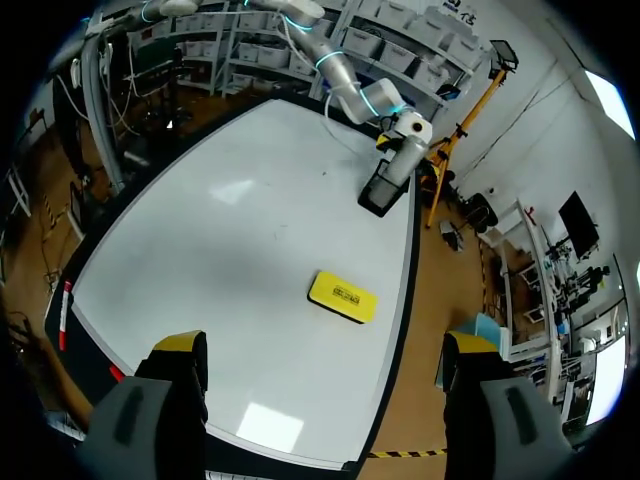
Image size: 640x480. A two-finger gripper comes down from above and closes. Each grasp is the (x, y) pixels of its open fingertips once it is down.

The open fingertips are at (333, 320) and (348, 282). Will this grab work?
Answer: Yes

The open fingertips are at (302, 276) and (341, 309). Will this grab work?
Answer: No

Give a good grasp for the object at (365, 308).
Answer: [[335, 325], [355, 282]]

